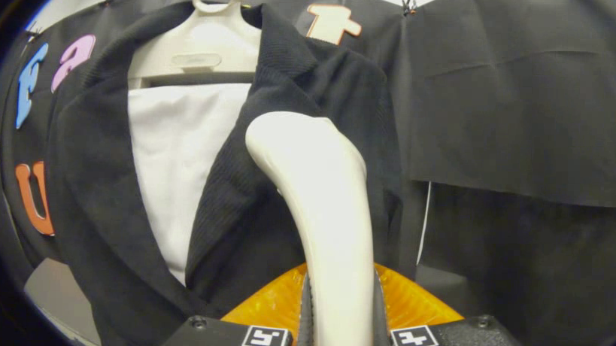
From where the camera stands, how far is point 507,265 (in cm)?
47.1

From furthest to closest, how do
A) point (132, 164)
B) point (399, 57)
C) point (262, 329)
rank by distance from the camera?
point (399, 57)
point (132, 164)
point (262, 329)

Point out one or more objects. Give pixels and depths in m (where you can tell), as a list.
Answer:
- white shirt [181,158]: 0.179 m
- thin white cord [425,218]
- white hanger [204,45]
- cream-white garment steamer [320,195]
- black jacket [279,195]

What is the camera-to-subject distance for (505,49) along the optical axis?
380 millimetres

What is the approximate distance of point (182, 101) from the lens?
17.7cm

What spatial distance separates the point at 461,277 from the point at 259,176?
32.17 inches

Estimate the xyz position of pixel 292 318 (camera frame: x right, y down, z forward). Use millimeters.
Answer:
(-8, 64, 79)

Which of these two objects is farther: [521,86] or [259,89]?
[521,86]

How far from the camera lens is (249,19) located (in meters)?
0.22

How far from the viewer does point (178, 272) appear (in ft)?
0.56

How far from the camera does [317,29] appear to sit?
0.68 metres

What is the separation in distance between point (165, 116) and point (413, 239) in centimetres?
88.7

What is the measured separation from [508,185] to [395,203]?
403mm

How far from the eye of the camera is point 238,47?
7.90 inches

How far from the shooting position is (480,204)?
0.59m

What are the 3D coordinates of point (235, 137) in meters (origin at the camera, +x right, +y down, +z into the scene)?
(-0.053, -0.029, 0.171)

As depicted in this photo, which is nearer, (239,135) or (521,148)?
(239,135)

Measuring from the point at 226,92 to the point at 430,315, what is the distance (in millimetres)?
214
